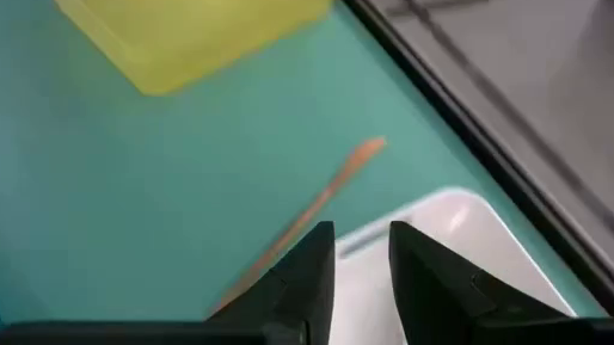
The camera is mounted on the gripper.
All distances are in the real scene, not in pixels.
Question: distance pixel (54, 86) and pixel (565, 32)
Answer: 235.9 cm.

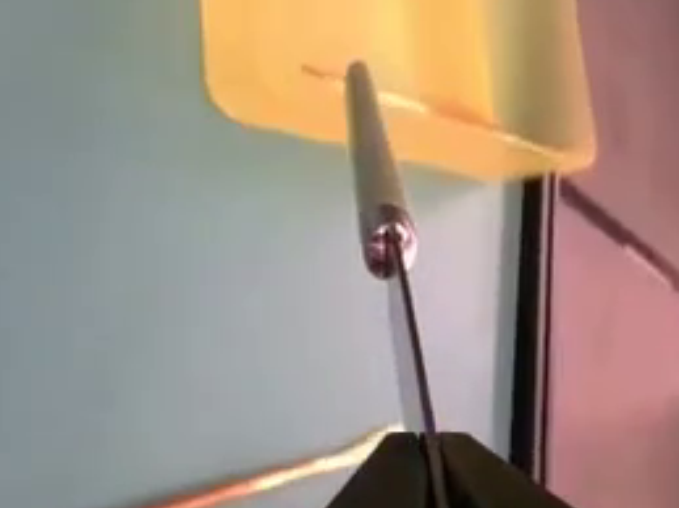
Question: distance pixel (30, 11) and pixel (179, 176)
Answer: 9.0 cm.

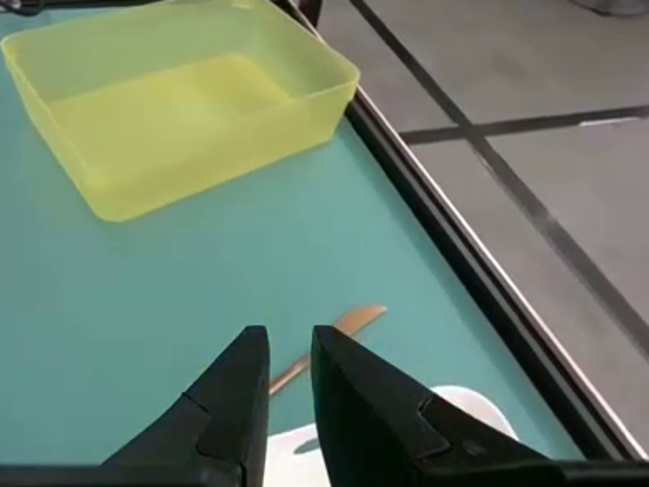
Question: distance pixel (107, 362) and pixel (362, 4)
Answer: 259.6 cm.

